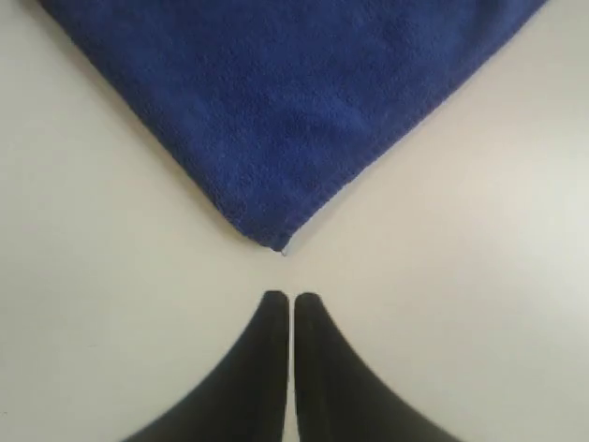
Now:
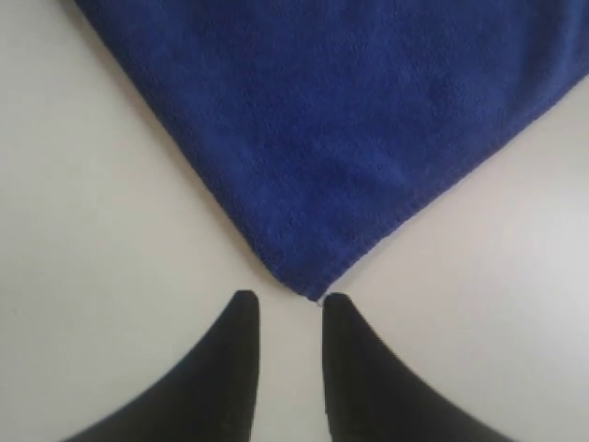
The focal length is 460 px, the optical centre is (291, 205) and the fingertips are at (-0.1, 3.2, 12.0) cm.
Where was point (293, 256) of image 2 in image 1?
[255, 207]
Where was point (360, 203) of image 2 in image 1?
[320, 152]
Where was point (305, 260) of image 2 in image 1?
[267, 211]
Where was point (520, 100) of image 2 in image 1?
[476, 36]
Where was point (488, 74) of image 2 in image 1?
[442, 12]
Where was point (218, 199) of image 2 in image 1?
[175, 157]
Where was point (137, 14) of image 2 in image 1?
out of view
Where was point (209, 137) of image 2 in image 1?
[159, 93]
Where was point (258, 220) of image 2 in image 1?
[218, 174]
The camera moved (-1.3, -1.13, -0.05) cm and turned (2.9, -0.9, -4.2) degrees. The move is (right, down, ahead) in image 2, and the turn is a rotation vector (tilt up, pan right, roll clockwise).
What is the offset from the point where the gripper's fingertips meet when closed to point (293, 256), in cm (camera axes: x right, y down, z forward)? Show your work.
In image 1: (255, 207)
Lens distortion: small
Without the rotation = (255, 207) rotated by (-2.9, 0.9, 4.2) degrees = (261, 228)
Shift in x = 261 − 293 = -32 px
Pixels from centre = 261 − 291 = -30 px
Depth = (focal length × move right − pixels from centre × move ahead) / shift = (460 × (-1.3) − (-30) × (-0.05)) / (-32) = (-598 − 1.5) / (-32) = -599.5 / (-32) = 18.7 cm
Right of the camera = (x − centre x) × depth / focal length = (293 − 291) × 18.7 / 460 = 0.1 cm
Down from the camera = (y − centre y) × depth / focal length = (256 − 205) × 18.7 / 460 = 2.1 cm
Offset = (right, down, depth) − fingertips = (0.1, 2.1, 18.7) − (-0.1, 3.2, 12.0) = (0.2, -1.1, 6.7) cm
Is that point where the fingertips would close? no
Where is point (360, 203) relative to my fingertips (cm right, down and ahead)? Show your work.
In image 1: (320, 152)
Lens distortion: small
Without the rotation = (320, 152) rotated by (-2.9, 0.9, 4.2) degrees = (330, 178)
Shift in x = 330 − 360 = -30 px
Pixels from centre = 330 − 291 = 39 px
Depth = (focal length × move right − pixels from centre × move ahead) / shift = (460 × (-1.3) − 39 × (-0.05)) / (-30) = (-598 − (-1.95)) / (-30) = -596.05 / (-30) = 19.9 cm
Right of the camera = (x − centre x) × depth / focal length = (360 − 291) × 19.9 / 460 = 3.0 cm
Down from the camera = (y − centre y) × depth / focal length = (203 − 205) × 19.9 / 460 = -0.1 cm
Offset = (right, down, depth) − fingertips = (3.0, -0.1, 19.9) − (-0.1, 3.2, 12.0) = (3.1, -3.3, 7.9) cm
Is that point where the fingertips would close? no
